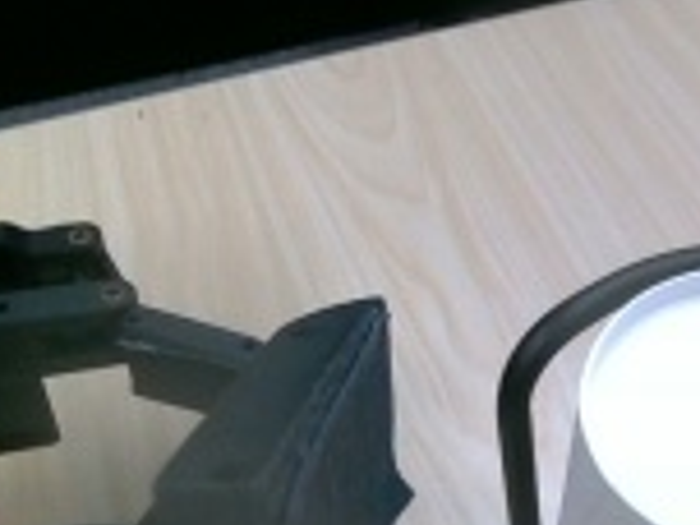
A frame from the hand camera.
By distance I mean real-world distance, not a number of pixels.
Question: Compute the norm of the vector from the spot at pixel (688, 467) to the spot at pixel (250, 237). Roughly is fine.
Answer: about 27 cm

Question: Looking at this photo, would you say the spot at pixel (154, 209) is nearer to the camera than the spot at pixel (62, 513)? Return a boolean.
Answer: false

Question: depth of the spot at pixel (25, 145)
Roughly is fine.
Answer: about 45 cm

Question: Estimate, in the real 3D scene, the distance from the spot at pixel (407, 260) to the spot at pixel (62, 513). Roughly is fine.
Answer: about 14 cm

